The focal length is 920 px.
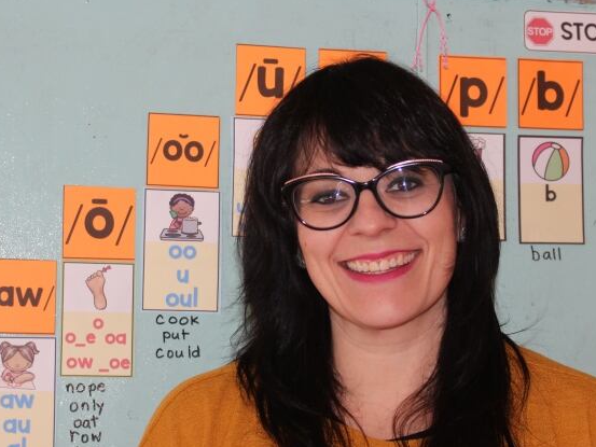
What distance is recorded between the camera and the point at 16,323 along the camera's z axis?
4.29 ft

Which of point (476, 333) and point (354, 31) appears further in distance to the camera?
point (354, 31)

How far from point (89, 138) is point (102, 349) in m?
0.30

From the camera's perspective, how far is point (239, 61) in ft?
4.54

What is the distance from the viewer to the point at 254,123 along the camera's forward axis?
4.54 ft

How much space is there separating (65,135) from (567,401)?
2.56 feet

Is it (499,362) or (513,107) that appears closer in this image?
(499,362)

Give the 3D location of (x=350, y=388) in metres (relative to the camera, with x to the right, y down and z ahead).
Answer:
(0.07, 0.22, 1.20)

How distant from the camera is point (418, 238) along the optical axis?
1.09m

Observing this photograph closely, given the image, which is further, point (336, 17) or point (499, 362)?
point (336, 17)

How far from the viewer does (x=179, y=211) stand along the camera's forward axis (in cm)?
135

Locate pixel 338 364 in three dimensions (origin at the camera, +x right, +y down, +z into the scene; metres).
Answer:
(0.05, 0.19, 1.22)

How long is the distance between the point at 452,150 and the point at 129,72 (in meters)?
0.51

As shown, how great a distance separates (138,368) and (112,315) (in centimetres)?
9

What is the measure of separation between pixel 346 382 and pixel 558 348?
386 millimetres

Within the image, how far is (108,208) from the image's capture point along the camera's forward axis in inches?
52.7

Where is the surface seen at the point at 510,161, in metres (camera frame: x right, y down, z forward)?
(0.33, -0.10, 1.42)

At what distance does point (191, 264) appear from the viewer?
1348 mm

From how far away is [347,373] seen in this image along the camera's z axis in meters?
1.20

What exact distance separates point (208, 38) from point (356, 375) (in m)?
0.55

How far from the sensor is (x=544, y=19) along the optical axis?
4.73 feet
